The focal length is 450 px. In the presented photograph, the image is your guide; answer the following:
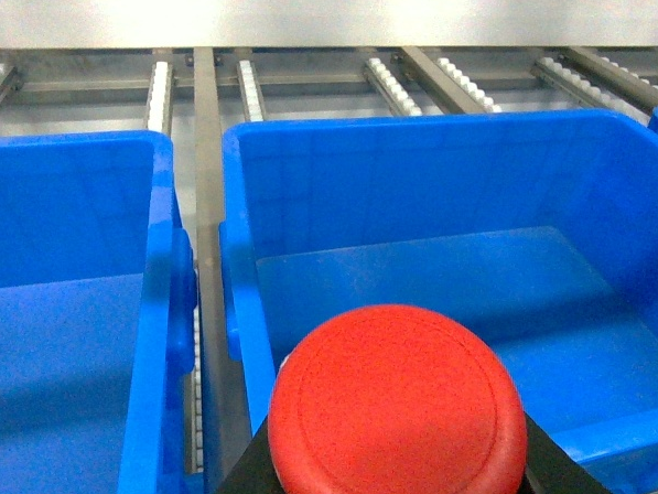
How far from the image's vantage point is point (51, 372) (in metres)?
0.392

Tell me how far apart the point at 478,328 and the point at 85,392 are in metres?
0.372

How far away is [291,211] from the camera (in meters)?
0.459

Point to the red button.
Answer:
[398,411]

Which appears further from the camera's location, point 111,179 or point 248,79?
point 248,79

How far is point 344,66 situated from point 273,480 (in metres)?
1.039

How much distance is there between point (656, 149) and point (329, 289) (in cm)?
35.6

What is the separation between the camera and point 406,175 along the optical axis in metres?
0.462

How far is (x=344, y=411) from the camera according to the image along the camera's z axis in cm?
6.4

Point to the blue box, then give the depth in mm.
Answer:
[421,186], 477 mm

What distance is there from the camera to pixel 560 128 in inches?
18.41

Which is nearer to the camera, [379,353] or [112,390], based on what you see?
[379,353]

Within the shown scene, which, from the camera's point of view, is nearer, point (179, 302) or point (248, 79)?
point (179, 302)

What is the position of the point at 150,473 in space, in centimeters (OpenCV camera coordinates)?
(-7.3, 9.3, 18.0)

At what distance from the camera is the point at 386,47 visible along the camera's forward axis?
101.5 centimetres

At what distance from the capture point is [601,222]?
1.652 feet

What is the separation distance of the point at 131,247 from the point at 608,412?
474 millimetres

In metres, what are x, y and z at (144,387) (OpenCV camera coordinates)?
(-0.086, 0.066, 0.209)

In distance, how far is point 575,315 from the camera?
47.2 centimetres
